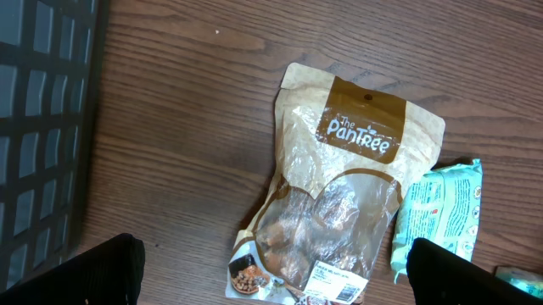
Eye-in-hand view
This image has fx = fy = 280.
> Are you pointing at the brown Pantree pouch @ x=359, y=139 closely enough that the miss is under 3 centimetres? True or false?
False
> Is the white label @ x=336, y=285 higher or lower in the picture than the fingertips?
The white label @ x=336, y=285 is lower in the picture.
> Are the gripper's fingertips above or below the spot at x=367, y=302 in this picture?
The gripper's fingertips appear above the spot at x=367, y=302 in the picture.
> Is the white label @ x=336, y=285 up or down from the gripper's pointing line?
Move down.
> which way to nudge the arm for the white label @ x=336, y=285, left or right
Should be right.
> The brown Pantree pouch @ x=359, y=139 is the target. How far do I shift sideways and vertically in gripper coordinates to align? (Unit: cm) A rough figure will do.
Shift 7 centimetres right and 2 centimetres down.
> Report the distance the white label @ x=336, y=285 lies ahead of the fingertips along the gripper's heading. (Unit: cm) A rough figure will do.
Something like 10 centimetres.
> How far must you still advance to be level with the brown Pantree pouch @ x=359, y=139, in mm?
146 millimetres ahead.
